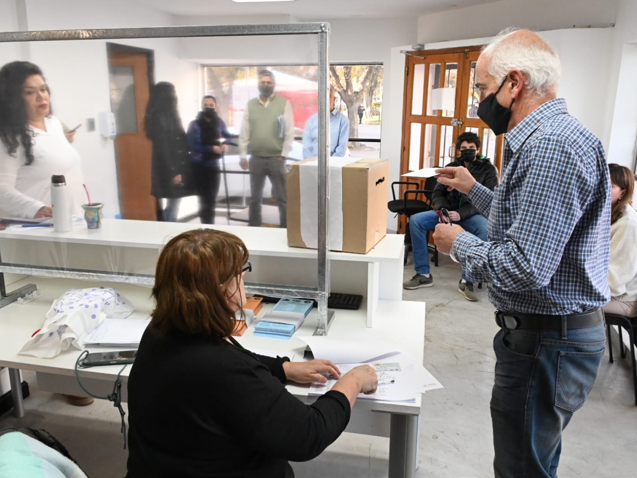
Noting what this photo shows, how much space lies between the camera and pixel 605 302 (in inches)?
51.2

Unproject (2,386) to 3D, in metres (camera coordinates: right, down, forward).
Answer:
(-1.55, 0.72, 2.57)

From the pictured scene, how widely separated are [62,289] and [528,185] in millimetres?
1973

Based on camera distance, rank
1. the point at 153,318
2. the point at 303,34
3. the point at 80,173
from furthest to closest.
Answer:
1. the point at 80,173
2. the point at 303,34
3. the point at 153,318

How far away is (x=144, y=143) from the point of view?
1.92 metres

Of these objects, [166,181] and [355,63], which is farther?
[355,63]

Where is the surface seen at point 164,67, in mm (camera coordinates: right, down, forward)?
(-541, -605, 1841)

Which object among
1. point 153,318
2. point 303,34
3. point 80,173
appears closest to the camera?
point 153,318

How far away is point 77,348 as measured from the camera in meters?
1.75

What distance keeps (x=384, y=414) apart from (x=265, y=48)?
131 cm

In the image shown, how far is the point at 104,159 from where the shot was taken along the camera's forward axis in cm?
196

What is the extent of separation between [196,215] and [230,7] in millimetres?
4428

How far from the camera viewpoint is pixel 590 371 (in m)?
1.34

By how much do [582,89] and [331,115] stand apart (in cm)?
232

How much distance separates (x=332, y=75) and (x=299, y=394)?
678 centimetres

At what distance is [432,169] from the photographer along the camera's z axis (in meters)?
2.08

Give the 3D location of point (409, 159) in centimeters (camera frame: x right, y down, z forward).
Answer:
(105, -91, 600)

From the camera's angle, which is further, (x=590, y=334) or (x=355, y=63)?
(x=355, y=63)

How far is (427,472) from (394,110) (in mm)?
4594

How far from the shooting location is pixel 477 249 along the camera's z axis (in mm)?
1255

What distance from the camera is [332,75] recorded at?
7.62m

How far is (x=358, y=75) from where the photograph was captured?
24.5ft

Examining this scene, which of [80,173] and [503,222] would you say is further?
[80,173]
